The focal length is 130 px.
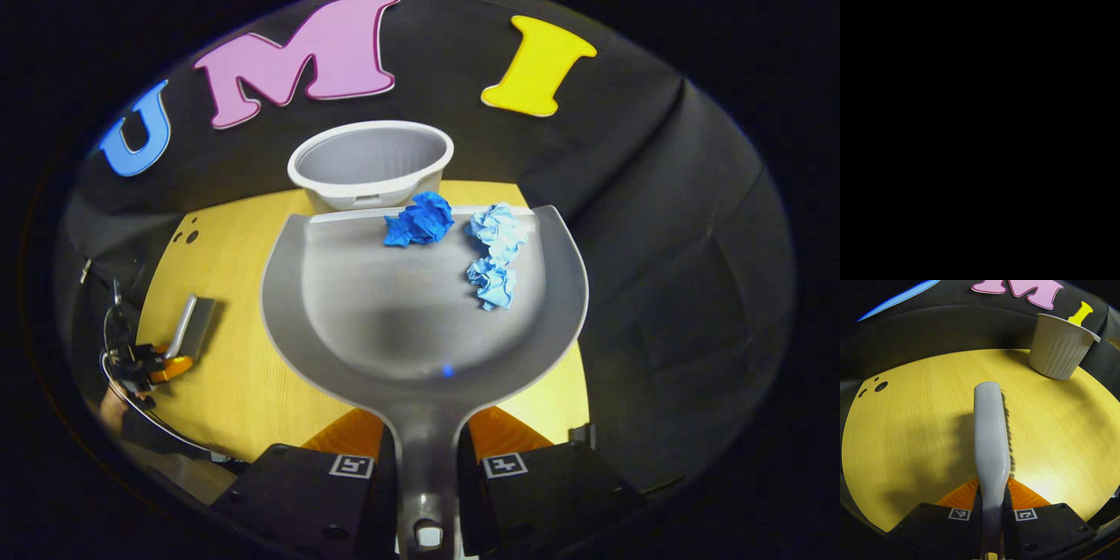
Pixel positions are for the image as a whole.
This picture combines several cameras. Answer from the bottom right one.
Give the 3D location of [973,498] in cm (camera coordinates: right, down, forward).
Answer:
(-0.8, 7.9, 9.1)

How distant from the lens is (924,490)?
0.138 m

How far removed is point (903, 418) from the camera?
200 mm

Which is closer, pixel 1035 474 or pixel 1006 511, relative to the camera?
pixel 1006 511

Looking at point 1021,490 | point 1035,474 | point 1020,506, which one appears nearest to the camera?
point 1020,506

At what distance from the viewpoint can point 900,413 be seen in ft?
0.673

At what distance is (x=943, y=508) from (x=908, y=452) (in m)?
0.134

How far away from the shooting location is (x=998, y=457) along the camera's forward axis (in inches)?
4.12

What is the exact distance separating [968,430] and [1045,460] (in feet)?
0.438

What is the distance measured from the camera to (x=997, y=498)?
0.089 metres

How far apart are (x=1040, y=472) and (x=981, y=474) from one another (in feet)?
0.359

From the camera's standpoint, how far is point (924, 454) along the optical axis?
6.64 inches

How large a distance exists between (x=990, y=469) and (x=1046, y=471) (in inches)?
4.48

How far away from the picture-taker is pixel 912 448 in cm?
17.2

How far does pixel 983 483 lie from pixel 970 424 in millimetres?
116

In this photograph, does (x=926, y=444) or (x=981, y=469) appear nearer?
(x=981, y=469)

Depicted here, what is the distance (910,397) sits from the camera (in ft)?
0.744

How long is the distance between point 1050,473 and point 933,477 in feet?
0.577

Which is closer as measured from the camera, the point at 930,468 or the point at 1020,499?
the point at 1020,499

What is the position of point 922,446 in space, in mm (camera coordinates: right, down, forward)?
(-91, 45, 175)

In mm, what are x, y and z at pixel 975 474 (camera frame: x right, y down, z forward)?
(-8, 84, 155)

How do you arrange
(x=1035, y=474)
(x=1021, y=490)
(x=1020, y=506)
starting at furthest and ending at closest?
(x=1035, y=474)
(x=1021, y=490)
(x=1020, y=506)

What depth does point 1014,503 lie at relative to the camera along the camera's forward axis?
8.0 centimetres
